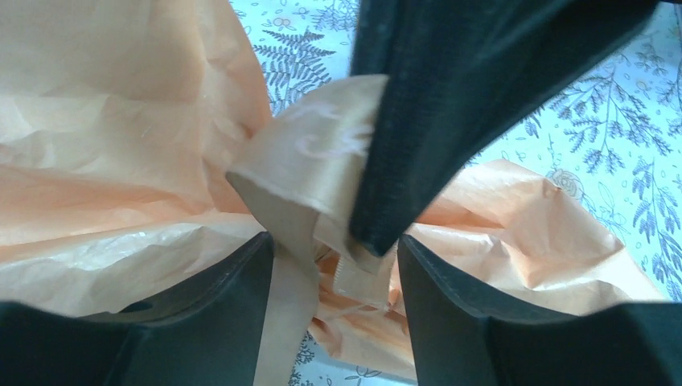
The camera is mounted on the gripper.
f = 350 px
Question: Okay, the spot at (253, 310) versus the spot at (266, 285): which one's closer to the camera?
Answer: spot at (253, 310)

Question: Of the spot at (578, 313) and the spot at (199, 150), which has the smaller depth?
Answer: spot at (578, 313)

Question: Could you estimate how far the spot at (499, 121) is from the camera (mm)? Digits only.
Answer: 69

